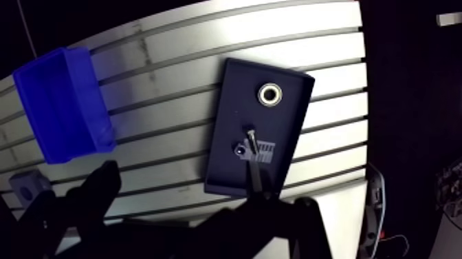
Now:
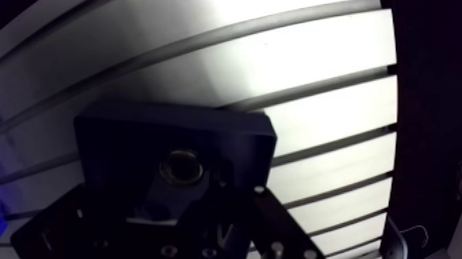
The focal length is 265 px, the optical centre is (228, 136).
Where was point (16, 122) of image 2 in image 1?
[161, 66]
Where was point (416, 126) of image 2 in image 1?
[396, 139]
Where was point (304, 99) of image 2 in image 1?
[322, 70]
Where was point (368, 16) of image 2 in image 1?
[351, 36]
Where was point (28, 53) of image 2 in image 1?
[190, 27]
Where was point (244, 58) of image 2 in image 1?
[300, 49]
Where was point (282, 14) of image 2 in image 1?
[315, 32]
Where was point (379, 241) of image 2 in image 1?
[364, 169]
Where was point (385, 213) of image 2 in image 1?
[365, 146]
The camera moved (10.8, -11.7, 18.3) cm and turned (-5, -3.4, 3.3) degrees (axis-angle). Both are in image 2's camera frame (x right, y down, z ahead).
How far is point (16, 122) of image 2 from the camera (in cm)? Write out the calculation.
Match in image 1: (161, 66)
Lens distortion: too large to triangulate
Estimated depth ≈ 17.9 cm
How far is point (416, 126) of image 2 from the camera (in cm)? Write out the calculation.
Match in image 1: (396, 139)
Lens distortion: too large to triangulate
Estimated depth ≈ 124.2 cm
